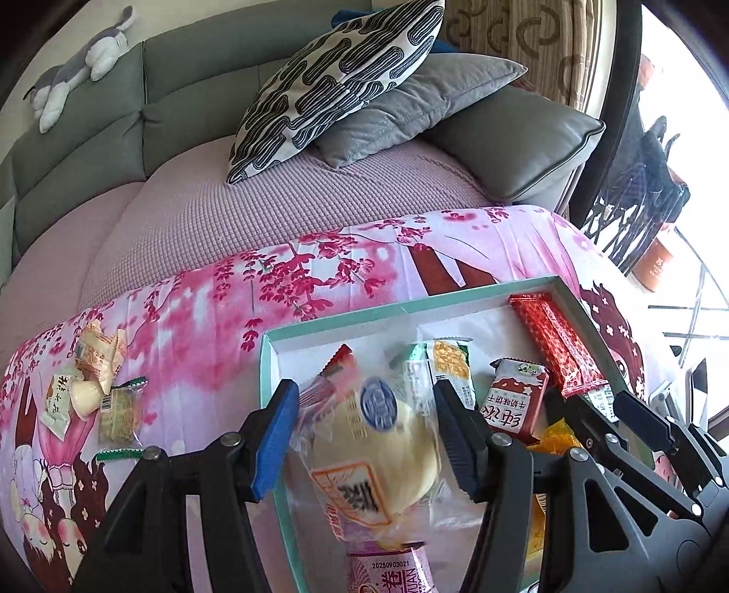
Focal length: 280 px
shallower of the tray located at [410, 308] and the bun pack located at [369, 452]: the bun pack
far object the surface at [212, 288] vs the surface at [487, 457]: the surface at [212, 288]
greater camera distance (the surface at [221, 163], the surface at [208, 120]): the surface at [208, 120]
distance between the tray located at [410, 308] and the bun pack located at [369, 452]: 14.9 cm
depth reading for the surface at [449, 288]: 26.6 cm
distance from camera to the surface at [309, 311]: 24.8 cm
